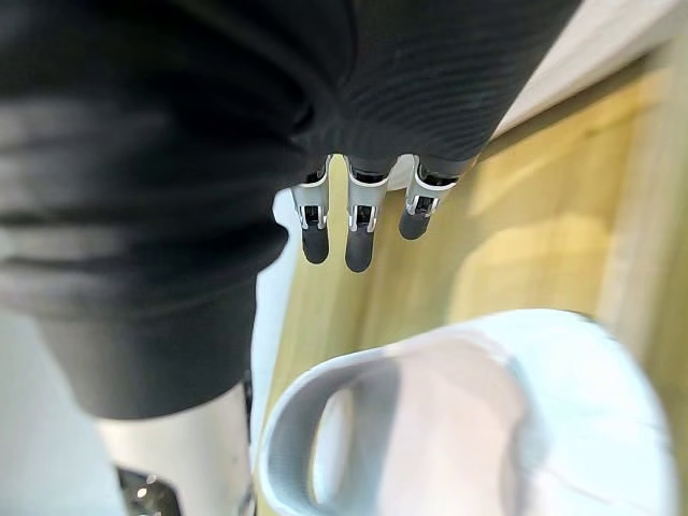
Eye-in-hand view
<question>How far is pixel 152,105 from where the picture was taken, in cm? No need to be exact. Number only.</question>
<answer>4</answer>
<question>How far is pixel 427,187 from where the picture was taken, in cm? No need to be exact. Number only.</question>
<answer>14</answer>
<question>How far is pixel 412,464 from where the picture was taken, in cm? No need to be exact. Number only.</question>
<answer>19</answer>
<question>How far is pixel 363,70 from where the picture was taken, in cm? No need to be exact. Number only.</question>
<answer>5</answer>
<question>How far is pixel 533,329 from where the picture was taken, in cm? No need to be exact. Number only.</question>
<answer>14</answer>
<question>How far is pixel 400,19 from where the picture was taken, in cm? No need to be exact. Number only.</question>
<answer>4</answer>
